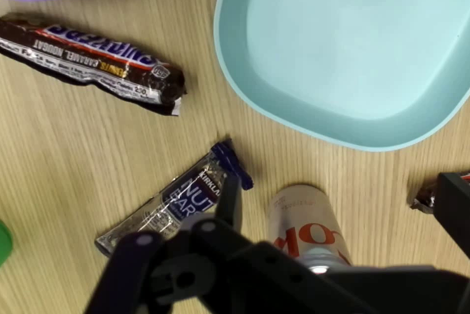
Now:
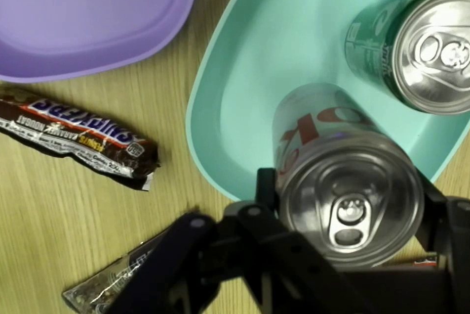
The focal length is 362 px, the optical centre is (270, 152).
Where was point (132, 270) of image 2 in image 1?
[166, 206]
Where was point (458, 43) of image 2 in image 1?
out of view
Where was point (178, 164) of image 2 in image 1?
[205, 90]
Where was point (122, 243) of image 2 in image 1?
[153, 182]
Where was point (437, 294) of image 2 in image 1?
on the gripper
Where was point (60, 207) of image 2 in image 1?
[86, 148]
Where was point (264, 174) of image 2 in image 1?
moved
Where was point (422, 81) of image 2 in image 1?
out of view
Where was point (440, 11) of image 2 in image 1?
out of view
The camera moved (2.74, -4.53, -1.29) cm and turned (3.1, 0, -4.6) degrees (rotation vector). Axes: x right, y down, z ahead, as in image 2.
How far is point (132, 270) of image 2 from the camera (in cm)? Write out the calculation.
Match in image 1: (166, 206)
Lens distortion: small
With the camera's turn undone = (166, 206) rotated by (-3.1, 0, 4.6) degrees = (160, 218)
Parallax in y = 218 − 270 = -52 px
Pixels from centre = 218 − 152 = 66 px
Depth = (focal length × move down − pixels from centre × move ahead) / parallax = (362 × (-4.53) − 66 × (-1.29)) / (-52) = (-1639.86 − (-85.14)) / (-52) = -1554.72 / (-52) = 29.9 cm
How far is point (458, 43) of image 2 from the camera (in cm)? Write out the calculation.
Match in image 1: out of view, so can't triangulate
Depth ≈ 15.5 cm
